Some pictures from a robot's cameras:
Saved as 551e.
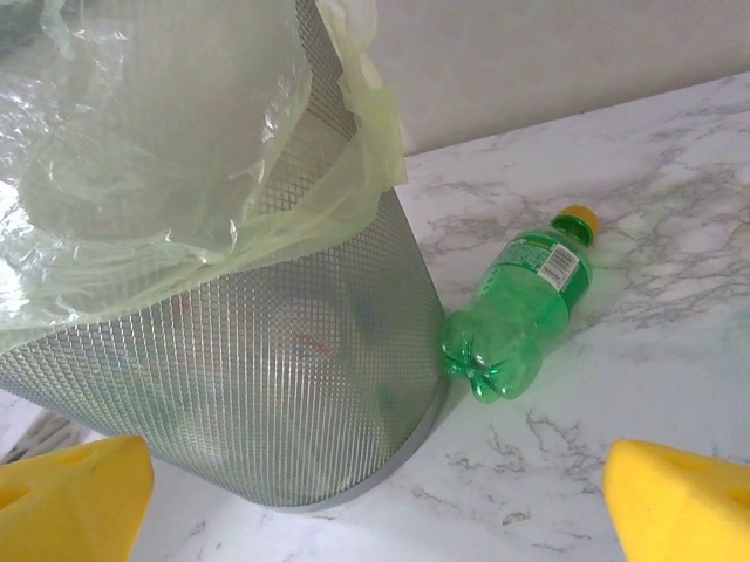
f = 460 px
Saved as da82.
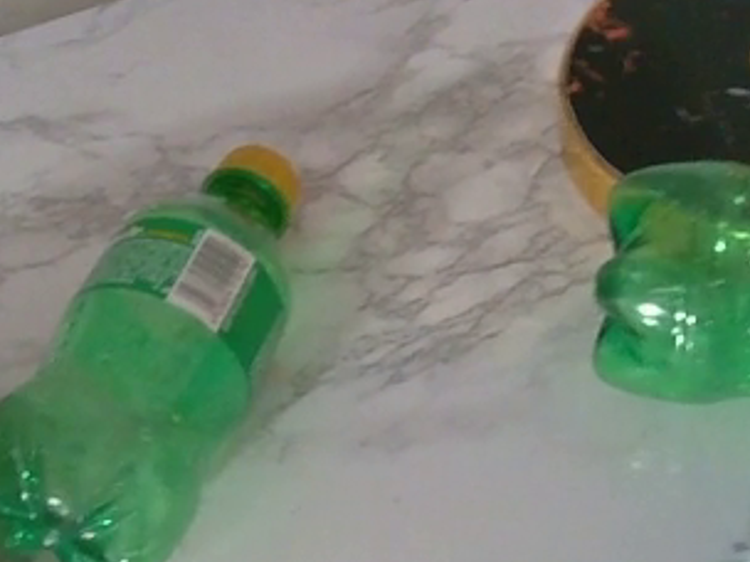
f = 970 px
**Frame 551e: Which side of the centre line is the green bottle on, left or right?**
Right

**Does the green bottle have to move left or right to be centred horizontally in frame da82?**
Right

